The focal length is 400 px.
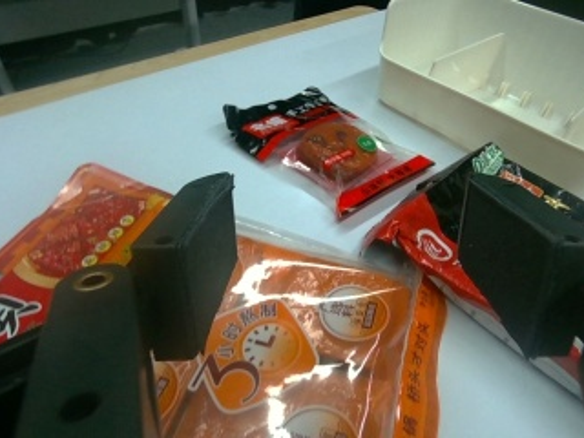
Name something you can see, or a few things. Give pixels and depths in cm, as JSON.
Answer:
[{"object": "orange packet", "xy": [303, 336], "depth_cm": 19.1}]

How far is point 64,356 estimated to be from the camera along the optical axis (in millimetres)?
57

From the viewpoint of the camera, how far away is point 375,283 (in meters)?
0.215

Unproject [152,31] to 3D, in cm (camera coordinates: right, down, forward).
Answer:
(-73.1, -98.9, 215.0)

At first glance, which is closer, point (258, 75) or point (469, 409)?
point (469, 409)

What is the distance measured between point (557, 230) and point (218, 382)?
0.150 m

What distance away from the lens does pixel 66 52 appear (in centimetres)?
194.4

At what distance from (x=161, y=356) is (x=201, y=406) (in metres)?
0.100

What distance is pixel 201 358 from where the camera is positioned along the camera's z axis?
18.4 cm

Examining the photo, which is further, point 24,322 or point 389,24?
point 389,24

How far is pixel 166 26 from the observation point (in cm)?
220.6

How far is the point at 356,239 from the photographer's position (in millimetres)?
266

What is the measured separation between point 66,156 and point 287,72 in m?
0.238

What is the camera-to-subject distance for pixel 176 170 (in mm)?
312

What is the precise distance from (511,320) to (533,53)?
1.321 ft

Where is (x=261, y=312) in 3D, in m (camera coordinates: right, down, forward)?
(-0.015, 0.047, 0.202)

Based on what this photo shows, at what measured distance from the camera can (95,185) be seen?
0.912 feet

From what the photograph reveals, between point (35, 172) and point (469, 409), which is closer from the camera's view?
point (469, 409)
